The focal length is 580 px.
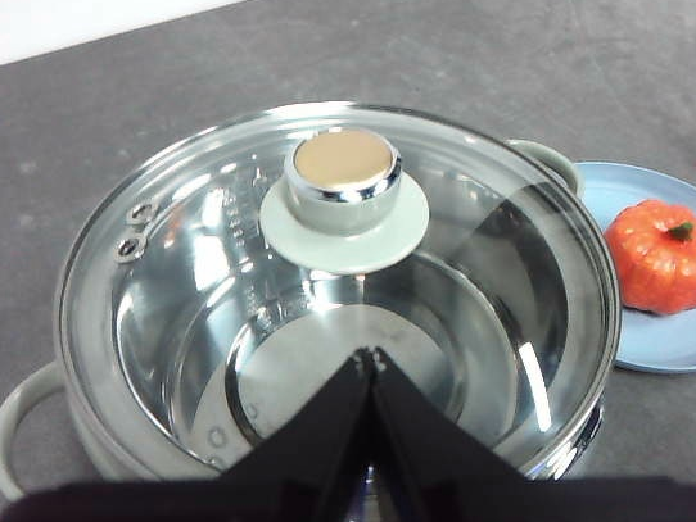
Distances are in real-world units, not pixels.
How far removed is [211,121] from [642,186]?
39.5 centimetres

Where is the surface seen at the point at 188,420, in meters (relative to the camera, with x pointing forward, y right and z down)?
(0.293, -0.079, 0.078)

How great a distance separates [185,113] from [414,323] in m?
0.35

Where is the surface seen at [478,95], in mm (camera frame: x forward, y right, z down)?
(595, 135, -171)

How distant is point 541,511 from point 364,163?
0.18 m

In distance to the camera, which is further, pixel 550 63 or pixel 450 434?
pixel 550 63

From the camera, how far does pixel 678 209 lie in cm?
39.6

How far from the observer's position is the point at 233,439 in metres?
0.30

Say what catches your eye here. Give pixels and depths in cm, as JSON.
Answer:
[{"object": "knob", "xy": [343, 180], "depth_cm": 21.4}]

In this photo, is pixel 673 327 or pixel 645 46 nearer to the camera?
pixel 673 327

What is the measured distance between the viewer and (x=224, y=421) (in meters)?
0.31

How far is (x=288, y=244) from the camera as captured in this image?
0.747ft

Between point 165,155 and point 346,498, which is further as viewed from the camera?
point 165,155

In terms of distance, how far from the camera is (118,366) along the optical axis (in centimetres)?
24.3

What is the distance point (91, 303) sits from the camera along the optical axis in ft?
0.86

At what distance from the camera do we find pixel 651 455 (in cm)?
34.1

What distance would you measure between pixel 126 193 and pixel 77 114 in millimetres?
343

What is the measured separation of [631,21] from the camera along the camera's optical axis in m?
0.69
